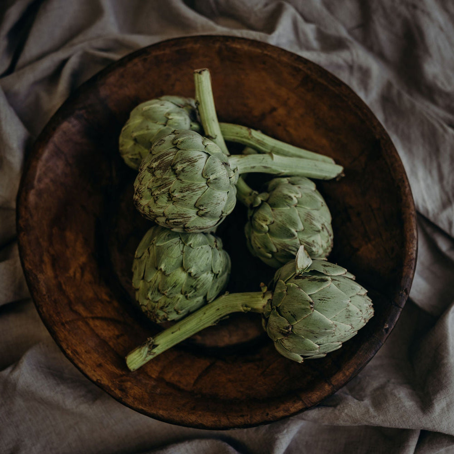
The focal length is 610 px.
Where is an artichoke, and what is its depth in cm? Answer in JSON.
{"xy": [286, 311], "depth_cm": 51.5}
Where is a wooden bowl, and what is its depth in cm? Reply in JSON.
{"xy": [110, 232], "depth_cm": 63.4}
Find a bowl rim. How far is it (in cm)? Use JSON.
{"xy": [285, 58], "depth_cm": 61.9}
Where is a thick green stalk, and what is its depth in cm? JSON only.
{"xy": [197, 324], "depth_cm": 55.8}
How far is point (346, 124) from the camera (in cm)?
61.5
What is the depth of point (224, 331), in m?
0.618
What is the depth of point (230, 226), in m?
0.629
